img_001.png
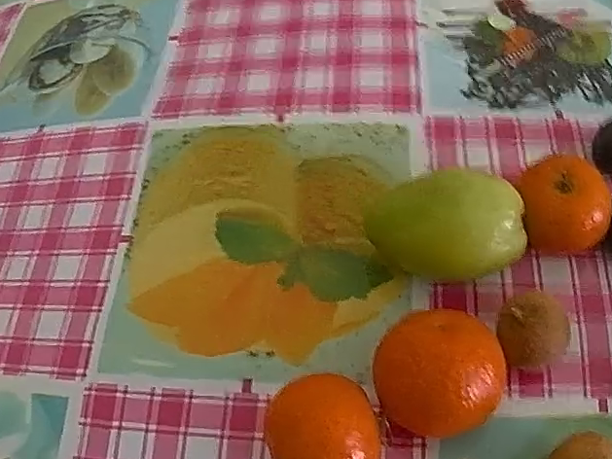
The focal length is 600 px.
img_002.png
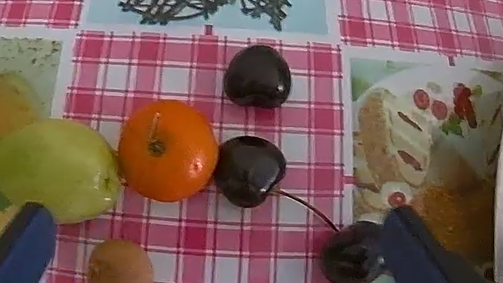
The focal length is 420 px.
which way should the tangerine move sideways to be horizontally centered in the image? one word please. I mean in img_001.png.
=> Left.
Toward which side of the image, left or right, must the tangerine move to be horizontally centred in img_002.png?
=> Right.
